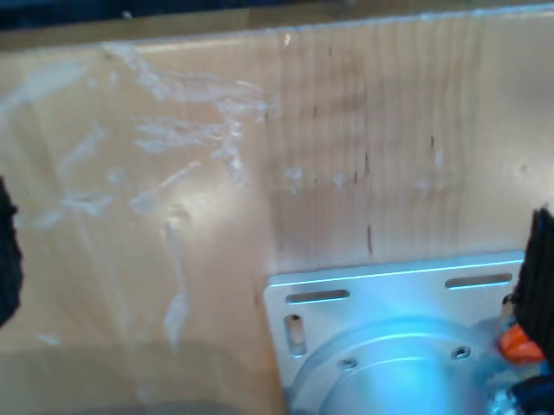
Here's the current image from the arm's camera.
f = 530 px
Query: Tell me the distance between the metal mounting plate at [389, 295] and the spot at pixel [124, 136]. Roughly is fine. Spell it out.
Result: fourteen centimetres
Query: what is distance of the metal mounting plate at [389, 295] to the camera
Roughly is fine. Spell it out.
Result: twenty-four centimetres
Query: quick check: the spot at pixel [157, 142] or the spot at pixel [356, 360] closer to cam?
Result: the spot at pixel [157, 142]
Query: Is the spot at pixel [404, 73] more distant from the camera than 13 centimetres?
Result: yes
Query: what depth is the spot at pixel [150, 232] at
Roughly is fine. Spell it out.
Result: twenty-three centimetres
